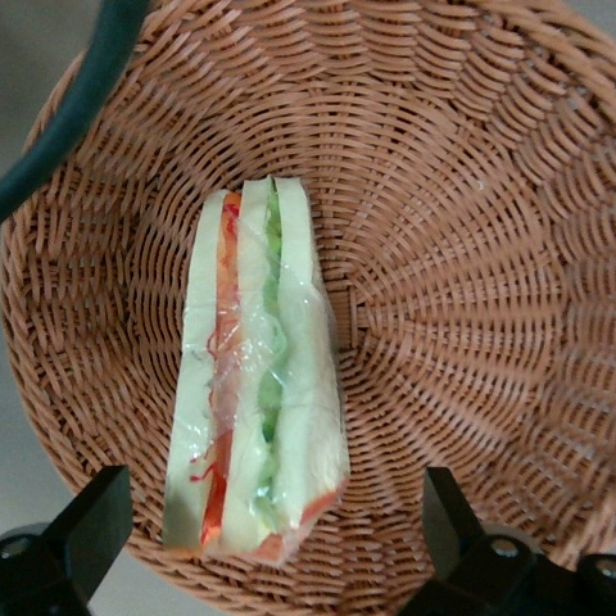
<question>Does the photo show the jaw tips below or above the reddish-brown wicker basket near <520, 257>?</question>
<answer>below</answer>
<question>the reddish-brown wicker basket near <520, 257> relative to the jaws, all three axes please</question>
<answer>10.3 cm to the right, 6.7 cm up, 7.1 cm forward</answer>
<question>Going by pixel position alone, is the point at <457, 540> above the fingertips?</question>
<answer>no</answer>
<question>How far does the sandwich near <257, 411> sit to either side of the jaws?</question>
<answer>0.7 cm to the left</answer>
